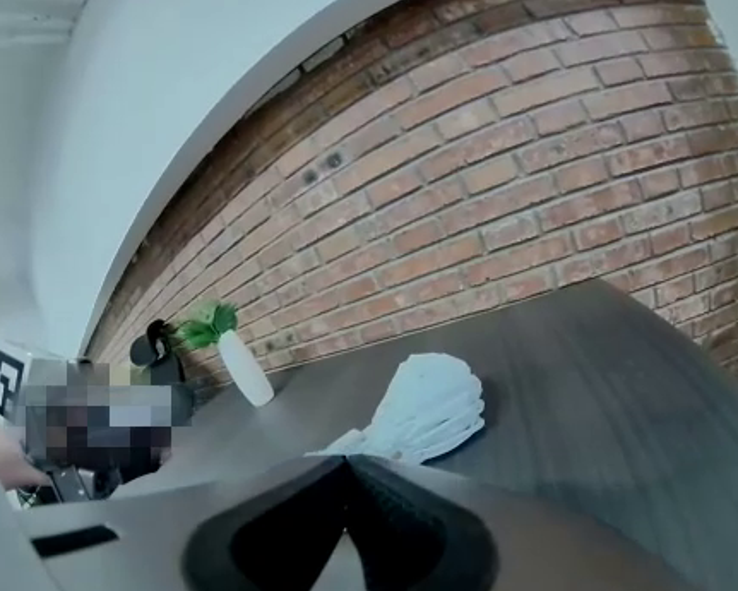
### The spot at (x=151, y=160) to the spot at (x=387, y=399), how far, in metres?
The distance is about 0.851 metres.

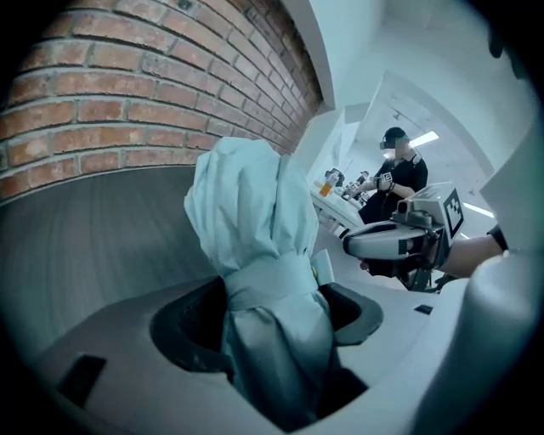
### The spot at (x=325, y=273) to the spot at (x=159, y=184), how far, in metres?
The distance is about 0.366 metres.

